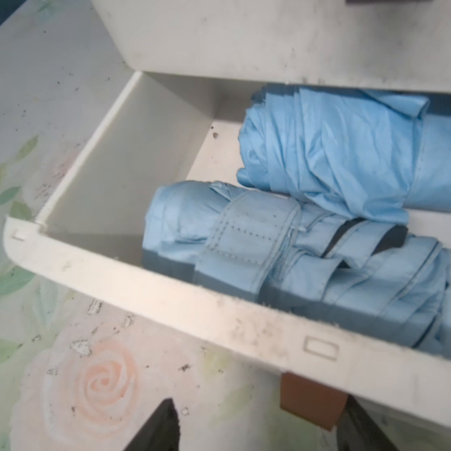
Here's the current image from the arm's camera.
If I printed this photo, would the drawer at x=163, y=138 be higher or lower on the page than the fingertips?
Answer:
Higher.
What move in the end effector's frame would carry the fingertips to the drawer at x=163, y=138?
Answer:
Left 53 millimetres, then up 71 millimetres, then forward 112 millimetres.
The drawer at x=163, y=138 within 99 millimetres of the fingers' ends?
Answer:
No.
